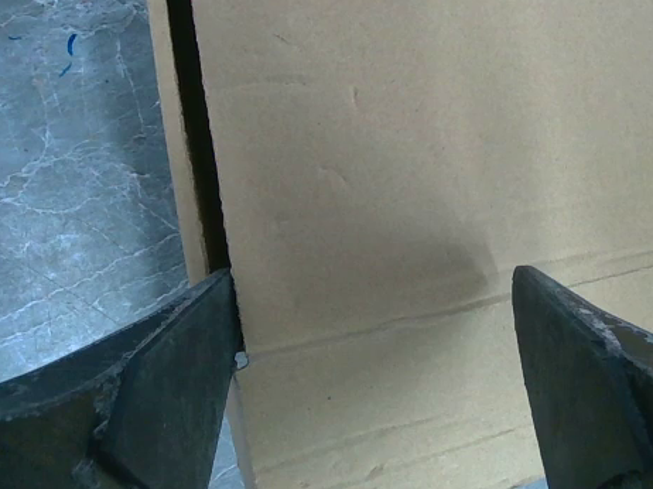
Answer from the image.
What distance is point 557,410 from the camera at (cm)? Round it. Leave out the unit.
11

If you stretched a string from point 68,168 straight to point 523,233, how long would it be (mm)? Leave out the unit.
151

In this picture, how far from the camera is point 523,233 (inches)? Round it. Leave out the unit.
6

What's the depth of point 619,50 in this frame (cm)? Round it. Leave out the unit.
17

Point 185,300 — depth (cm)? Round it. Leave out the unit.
12

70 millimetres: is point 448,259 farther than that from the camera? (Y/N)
Y

